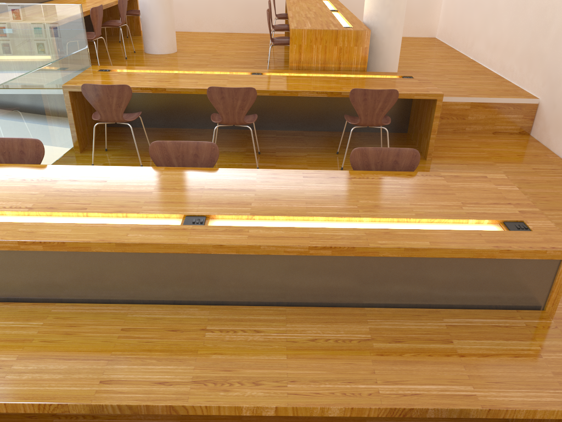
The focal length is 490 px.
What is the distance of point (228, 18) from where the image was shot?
7.94m

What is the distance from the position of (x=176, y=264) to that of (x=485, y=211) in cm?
142

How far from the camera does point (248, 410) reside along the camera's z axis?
5.45 feet

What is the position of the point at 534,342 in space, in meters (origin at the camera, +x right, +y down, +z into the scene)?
(1.02, 0.53, 1.95)

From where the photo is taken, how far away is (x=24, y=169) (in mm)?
2546

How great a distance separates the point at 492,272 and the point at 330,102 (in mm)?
3127

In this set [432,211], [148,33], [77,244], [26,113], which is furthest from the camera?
[148,33]

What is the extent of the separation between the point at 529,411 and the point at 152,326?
143cm

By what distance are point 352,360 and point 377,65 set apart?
399 cm

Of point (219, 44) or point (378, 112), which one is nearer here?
point (378, 112)

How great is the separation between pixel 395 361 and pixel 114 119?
3.02 metres

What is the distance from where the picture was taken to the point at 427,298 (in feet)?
6.93

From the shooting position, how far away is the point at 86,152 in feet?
14.3

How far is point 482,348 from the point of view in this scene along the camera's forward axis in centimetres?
191

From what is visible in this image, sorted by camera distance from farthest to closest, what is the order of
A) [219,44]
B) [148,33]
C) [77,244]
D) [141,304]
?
1. [219,44]
2. [148,33]
3. [141,304]
4. [77,244]

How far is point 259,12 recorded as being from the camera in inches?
311

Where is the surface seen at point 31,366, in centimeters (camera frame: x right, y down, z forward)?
(-91, 57, 178)

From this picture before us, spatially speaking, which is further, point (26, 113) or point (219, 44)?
point (219, 44)

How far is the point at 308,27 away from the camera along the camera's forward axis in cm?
465

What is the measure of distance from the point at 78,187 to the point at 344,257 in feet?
4.41

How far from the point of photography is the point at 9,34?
4511 mm

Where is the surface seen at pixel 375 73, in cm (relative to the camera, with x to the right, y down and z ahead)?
(90, -131, 466)

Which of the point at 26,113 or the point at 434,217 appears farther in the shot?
the point at 26,113
